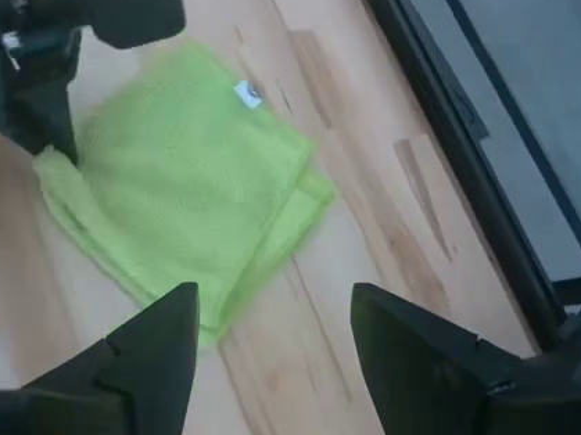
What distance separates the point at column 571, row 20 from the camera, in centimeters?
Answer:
225.0 centimeters
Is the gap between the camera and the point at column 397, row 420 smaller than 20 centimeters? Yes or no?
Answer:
yes
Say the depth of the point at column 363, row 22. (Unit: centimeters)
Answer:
41.6 centimeters
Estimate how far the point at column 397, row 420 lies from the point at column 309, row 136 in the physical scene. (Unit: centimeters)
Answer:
28.5 centimeters
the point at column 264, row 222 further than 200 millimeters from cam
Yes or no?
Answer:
yes
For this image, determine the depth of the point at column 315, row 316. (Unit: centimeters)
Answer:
31.0 centimeters
